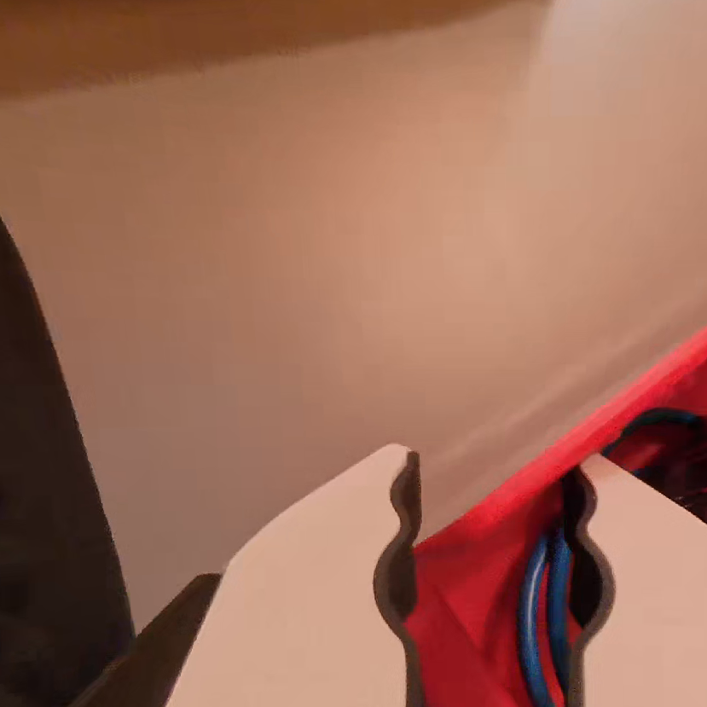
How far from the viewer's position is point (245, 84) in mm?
230

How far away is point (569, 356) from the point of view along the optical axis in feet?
0.730

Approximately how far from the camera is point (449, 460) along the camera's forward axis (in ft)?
0.678

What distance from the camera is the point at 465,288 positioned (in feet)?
0.732

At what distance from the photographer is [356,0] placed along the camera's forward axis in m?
0.243

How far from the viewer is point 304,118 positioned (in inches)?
9.05

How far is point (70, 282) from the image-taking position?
206mm

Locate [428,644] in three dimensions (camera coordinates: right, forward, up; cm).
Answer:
(1.6, 13.6, -6.2)

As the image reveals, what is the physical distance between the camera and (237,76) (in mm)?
230

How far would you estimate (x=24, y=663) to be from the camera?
161mm
